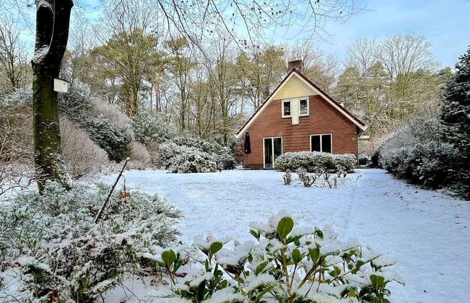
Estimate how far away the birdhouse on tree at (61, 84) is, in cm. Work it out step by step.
Edges: (53, 85), (69, 85)
Actual span: about 26.9 cm
Span in pixels = 69 - 53 = 16 px
Focal length: about 240 px
Depth = focal length * actual span / span in pixels = 240 * 26.9 / 16 = 403.5 cm
